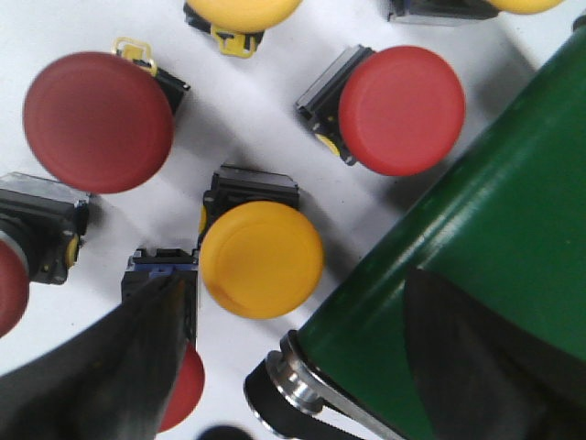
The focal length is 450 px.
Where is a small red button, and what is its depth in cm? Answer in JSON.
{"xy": [13, 272], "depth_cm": 12.9}
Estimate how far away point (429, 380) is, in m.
0.103
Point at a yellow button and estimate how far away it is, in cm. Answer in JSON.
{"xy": [261, 256], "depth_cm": 13.7}
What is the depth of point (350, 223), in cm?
21.9
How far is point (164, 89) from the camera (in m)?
0.160
